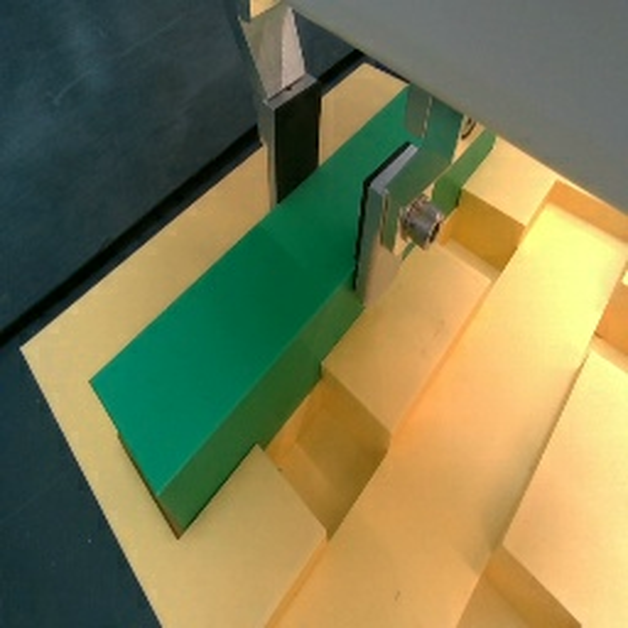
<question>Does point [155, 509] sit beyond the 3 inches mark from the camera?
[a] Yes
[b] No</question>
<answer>a</answer>
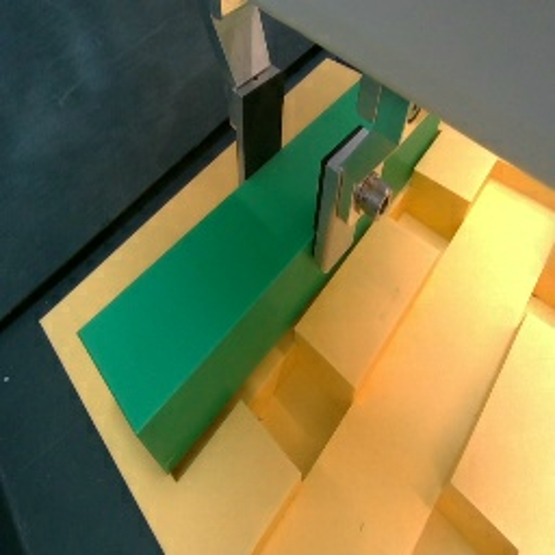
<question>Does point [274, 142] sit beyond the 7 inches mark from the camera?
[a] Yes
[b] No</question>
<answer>b</answer>
